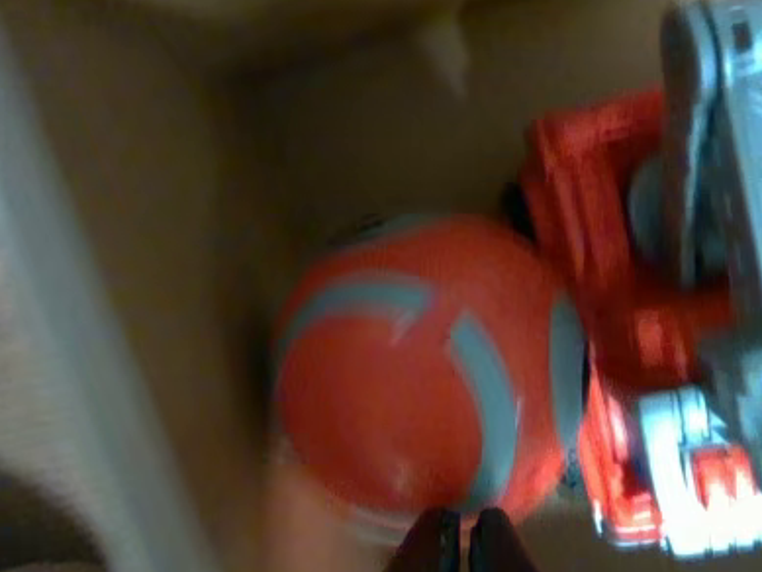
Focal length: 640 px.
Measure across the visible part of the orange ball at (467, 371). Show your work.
Physical size ≈ 5.1 cm
Edges: (277, 371), (582, 371)
Size in pixels = 582 - 277 = 305 px
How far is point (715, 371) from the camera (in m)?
0.08
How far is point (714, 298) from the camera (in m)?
0.10
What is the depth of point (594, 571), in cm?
17.7
